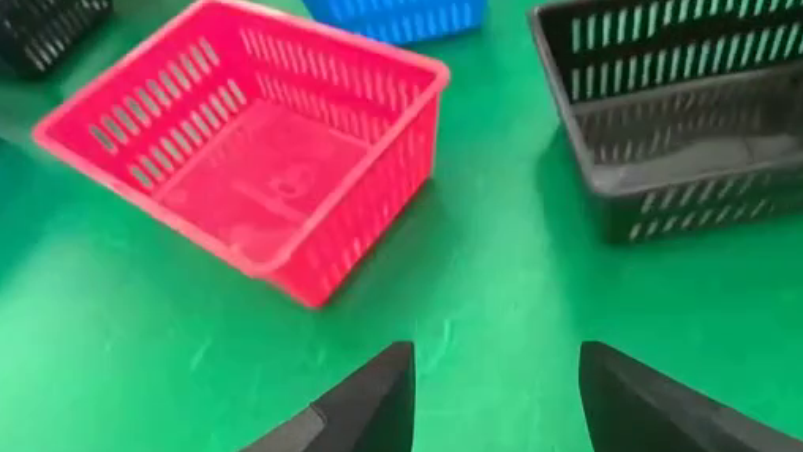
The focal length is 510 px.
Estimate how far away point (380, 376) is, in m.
0.09
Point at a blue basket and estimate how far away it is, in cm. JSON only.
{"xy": [402, 16], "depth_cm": 28.5}
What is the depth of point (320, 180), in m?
0.26
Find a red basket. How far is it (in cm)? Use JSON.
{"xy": [255, 125], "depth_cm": 28.5}
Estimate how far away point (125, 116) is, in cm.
24.7
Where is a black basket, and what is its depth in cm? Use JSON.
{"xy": [753, 100], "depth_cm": 24.5}
